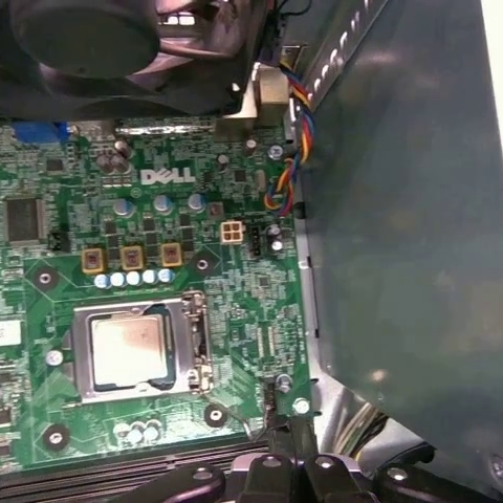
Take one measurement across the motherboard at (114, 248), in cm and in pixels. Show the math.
True span ≈ 15.8 cm
Opposite edges: (112, 132), (120, 455)
Span in the image = sqrt((120 - 112)^2 + (455 - 132)^2) = 323 px
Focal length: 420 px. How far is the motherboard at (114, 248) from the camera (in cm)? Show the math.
Depth = focal length * true span / span in the image = 420 * 15.8 / 323 = 20.5 cm
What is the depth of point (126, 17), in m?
0.104
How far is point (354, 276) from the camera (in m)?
0.167
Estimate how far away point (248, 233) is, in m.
0.212
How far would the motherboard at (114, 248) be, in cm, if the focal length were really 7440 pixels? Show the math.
Depth = focal length * true span / span in the image = 7440 * 15.8 / 323 = 363.9 cm
